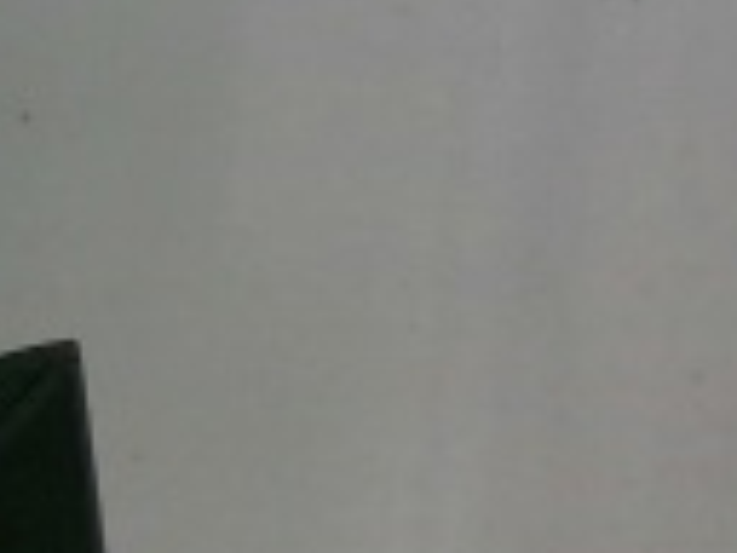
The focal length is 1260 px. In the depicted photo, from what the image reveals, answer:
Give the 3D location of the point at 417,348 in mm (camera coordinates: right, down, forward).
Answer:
(11, 15, 254)

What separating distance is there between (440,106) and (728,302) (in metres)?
0.072

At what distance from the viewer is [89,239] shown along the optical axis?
0.852 feet

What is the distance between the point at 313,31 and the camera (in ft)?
0.868

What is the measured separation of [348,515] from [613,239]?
0.077 metres

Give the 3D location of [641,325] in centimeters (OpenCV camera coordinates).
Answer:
(5.7, 1.0, 25.2)

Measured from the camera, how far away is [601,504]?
24.7 cm

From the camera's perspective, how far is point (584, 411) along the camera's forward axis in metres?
0.250

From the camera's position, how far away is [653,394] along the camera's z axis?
25.0 cm

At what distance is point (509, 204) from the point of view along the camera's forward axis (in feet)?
0.845

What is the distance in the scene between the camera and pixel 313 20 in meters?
0.265

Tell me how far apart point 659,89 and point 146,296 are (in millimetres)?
113

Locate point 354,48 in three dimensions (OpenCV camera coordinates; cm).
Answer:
(-0.2, -4.7, 26.4)

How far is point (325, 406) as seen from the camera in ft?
0.829

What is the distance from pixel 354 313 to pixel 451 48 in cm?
5.9

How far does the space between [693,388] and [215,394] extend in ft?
0.315

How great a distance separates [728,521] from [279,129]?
121mm

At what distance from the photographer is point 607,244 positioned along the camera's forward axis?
25.5 cm
